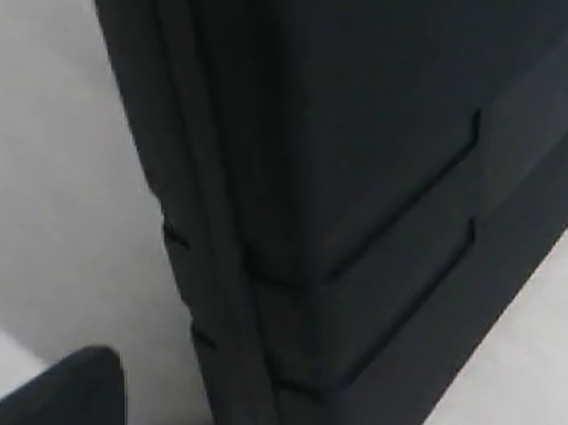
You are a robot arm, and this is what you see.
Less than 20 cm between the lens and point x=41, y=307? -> No.
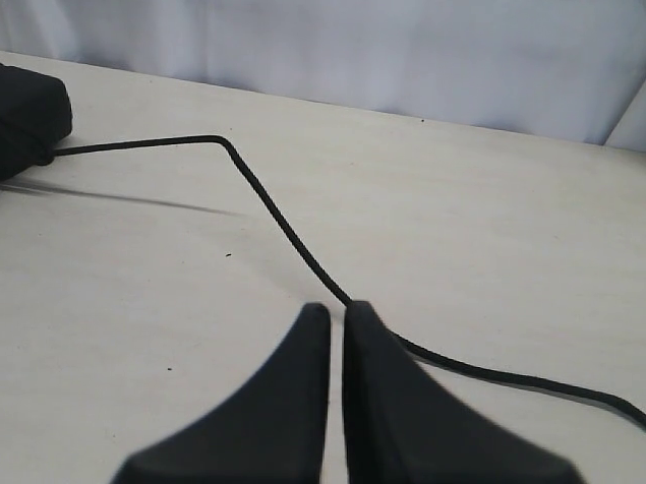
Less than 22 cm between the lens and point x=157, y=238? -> No.
